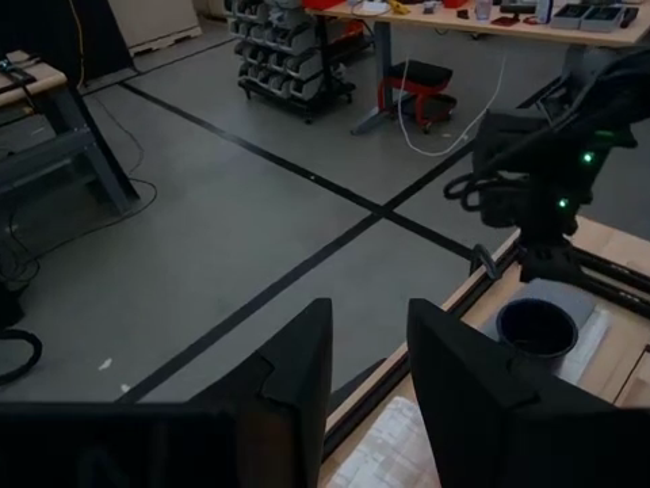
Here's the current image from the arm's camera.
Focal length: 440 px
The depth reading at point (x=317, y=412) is 0.3 feet.
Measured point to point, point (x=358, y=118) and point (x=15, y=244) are 8.1 feet apart.
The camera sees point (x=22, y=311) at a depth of 7.3 feet.
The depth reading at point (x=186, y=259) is 7.8 feet.
